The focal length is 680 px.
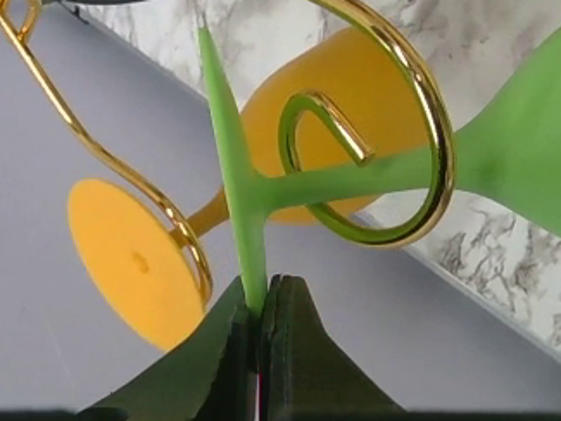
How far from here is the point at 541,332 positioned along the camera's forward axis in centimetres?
47.5

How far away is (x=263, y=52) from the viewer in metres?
0.527

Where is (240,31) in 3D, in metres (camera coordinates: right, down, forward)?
(-0.031, -0.140, 0.531)

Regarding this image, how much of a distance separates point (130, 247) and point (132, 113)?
1.328 feet

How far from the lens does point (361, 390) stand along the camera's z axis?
84 mm

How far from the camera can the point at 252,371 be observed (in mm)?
92

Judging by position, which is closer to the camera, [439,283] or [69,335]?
[69,335]

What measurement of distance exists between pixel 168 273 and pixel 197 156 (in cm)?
37.6

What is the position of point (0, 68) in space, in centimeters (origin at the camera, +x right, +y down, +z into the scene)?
(-26.6, -13.5, 64.8)

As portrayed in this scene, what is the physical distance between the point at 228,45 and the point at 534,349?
0.337m

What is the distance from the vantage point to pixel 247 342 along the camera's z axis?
10.7 cm

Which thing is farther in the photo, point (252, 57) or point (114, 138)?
point (114, 138)

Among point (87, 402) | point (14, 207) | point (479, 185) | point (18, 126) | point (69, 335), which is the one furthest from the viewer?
point (18, 126)

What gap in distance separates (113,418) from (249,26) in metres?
0.480

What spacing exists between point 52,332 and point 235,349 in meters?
0.397

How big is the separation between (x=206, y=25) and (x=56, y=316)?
0.846 ft

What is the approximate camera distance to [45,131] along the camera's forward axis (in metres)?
0.598

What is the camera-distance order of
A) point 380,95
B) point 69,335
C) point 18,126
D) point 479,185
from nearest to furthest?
1. point 479,185
2. point 380,95
3. point 69,335
4. point 18,126

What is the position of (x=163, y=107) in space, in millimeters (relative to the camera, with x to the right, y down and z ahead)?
(-111, -98, 646)

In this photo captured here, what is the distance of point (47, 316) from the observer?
18.52 inches

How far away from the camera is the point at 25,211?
1.747ft

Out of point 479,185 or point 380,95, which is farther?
point 380,95

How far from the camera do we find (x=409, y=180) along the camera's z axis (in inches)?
5.78
